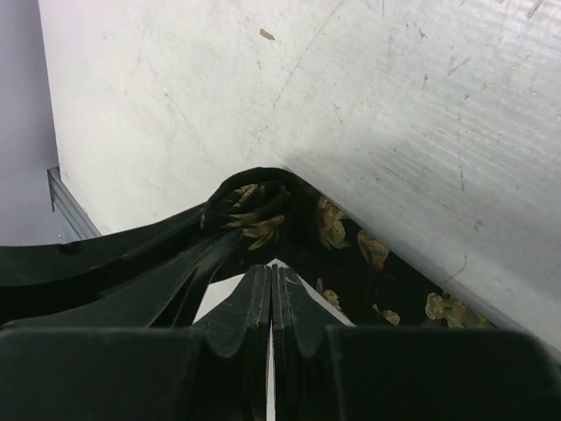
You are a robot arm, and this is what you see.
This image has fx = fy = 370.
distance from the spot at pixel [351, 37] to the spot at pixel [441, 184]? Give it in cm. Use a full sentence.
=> The spot at pixel [351, 37] and the spot at pixel [441, 184] sit about 7.9 cm from each other.
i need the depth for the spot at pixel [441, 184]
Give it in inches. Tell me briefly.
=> The spot at pixel [441, 184] sits 6.4 in from the camera.
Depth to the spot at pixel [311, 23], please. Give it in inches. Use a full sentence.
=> The camera sees the spot at pixel [311, 23] at a depth of 7.3 in.
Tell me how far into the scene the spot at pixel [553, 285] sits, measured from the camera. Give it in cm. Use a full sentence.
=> The camera is separated from the spot at pixel [553, 285] by 14.2 cm.
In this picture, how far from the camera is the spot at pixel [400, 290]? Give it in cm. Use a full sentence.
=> The spot at pixel [400, 290] lies at roughly 17.9 cm from the camera.
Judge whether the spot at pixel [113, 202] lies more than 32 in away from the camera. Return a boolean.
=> False
